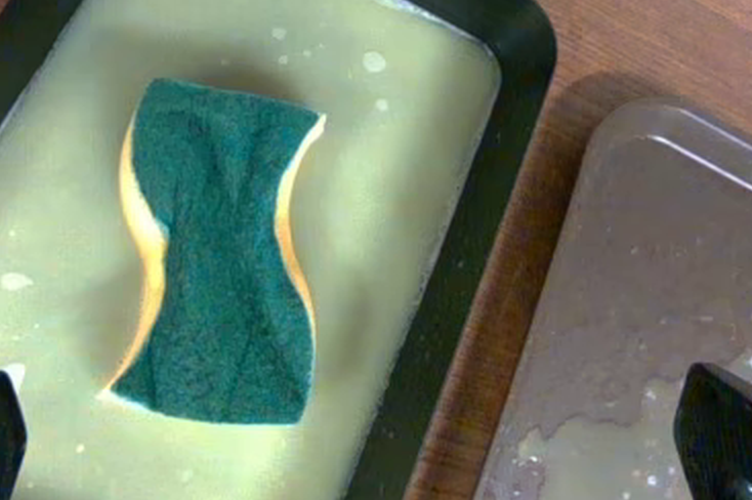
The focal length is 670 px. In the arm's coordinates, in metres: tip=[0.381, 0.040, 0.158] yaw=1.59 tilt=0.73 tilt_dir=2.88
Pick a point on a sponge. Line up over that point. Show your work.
Sponge: at (222, 351)
Spot straight below the gripper: (253, 364)
Error right in the picture ≈ -0.010 m
Error up in the picture ≈ 0.004 m
Picture right, in the arm's axes = (cos(yaw), sin(yaw)) = (cos(1.59), sin(1.59)) = (-0.019, 1.000)
Picture up, in the arm's axes = (-sin(yaw), cos(yaw)) = (-1.000, -0.019)
Move = error right × picture right + error up × picture up = -0.010 × (-0.019, 1.000) + 0.004 × (-1.000, -0.019) = (-0.004, -0.010) m
Goal = tip + move = (0.381, 0.040) + (-0.004, -0.010) = (0.377, 0.030) m
Length of the move = √((-0.004)² + (-0.010)²) = 0.011 m
Lined up before the move (within 0.02 m)? 0.011 < 0.02, so yes
